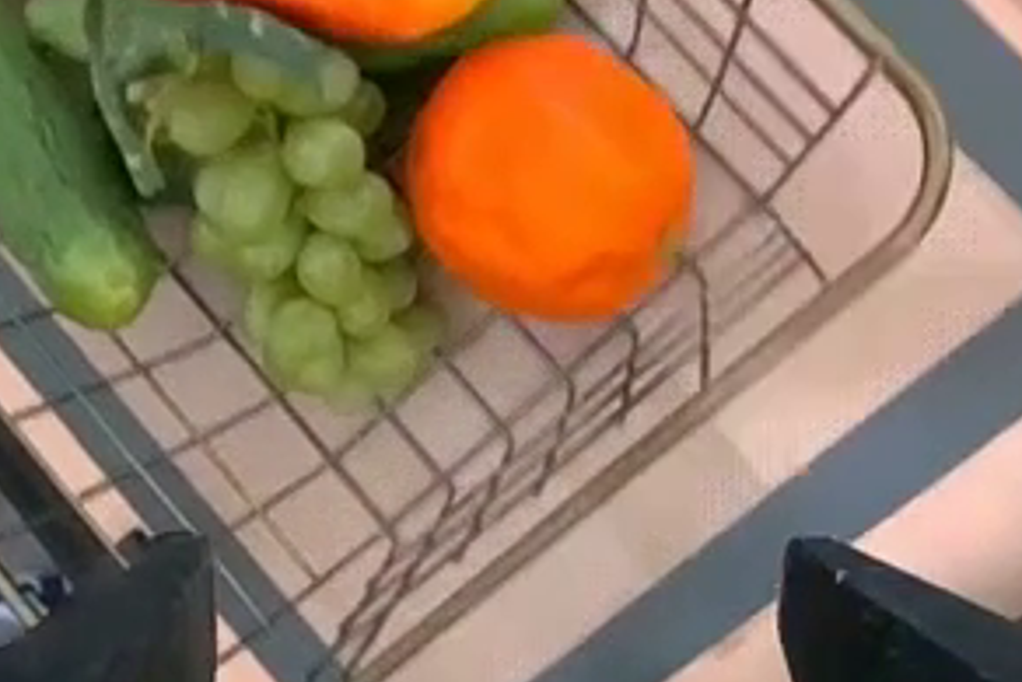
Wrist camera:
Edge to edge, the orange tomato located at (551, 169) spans 3 inches.
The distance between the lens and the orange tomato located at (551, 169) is 11 inches.
